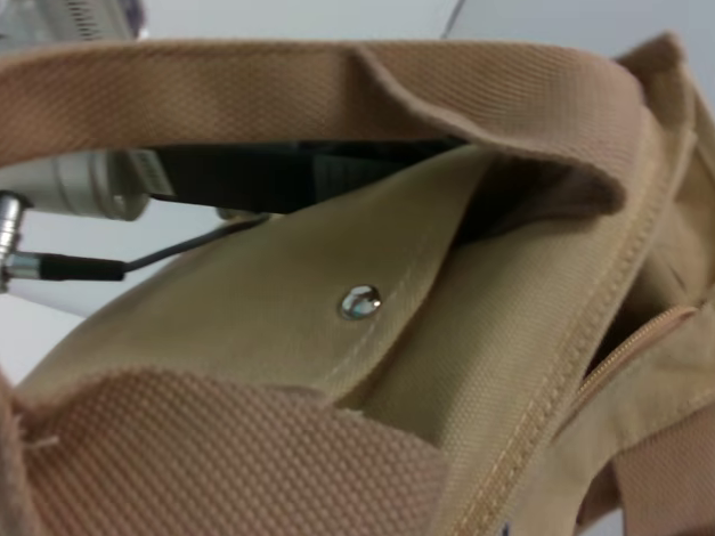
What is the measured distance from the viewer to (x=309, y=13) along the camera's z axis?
676mm

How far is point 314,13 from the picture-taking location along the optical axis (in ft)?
2.228

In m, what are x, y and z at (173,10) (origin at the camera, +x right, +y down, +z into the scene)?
(-0.161, -0.227, 0.616)

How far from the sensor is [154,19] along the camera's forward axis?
0.611 metres

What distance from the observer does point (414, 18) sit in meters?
0.734

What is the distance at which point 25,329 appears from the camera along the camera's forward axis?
69.6cm

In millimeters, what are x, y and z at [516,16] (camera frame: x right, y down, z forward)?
(159, -252, 695)

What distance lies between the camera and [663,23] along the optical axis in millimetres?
589

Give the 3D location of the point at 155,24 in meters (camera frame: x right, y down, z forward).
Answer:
(-0.176, -0.213, 0.612)

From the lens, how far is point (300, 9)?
2.202 ft

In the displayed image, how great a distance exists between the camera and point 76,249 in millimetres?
667

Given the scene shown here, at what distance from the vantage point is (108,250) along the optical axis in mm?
679
